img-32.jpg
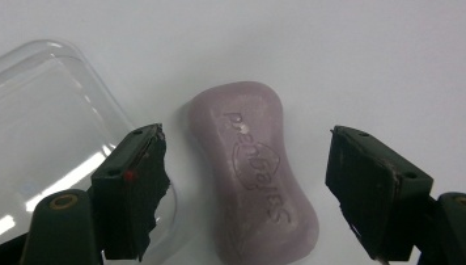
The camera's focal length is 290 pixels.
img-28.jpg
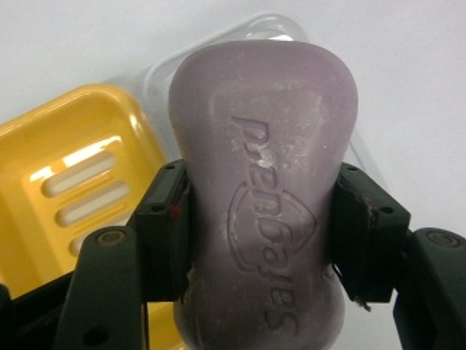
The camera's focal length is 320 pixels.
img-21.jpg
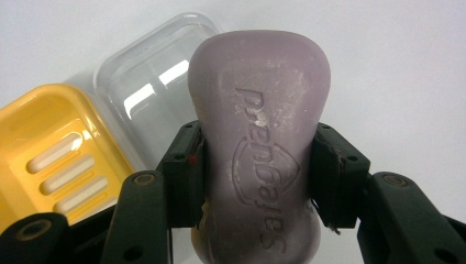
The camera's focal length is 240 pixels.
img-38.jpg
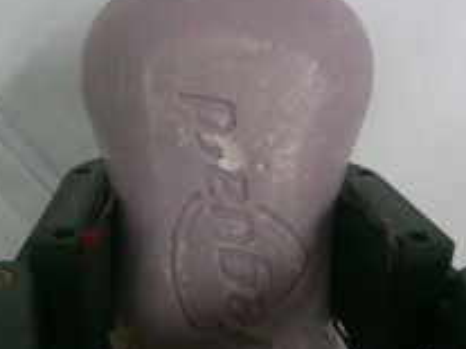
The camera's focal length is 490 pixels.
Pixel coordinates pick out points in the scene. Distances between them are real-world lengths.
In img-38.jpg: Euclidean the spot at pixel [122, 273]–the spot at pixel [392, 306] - 4.1 cm.
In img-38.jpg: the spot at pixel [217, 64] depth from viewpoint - 7.2 cm.
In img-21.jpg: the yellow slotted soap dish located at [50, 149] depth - 16.4 cm.
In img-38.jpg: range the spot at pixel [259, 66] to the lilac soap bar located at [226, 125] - 1.0 cm.
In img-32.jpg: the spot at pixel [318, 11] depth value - 20.0 cm.
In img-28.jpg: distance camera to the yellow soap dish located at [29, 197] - 16.5 cm.
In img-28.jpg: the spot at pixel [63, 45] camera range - 18.1 cm.
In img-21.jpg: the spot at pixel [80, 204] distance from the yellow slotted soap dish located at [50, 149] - 4.4 cm.
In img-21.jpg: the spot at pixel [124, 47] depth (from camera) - 17.7 cm.
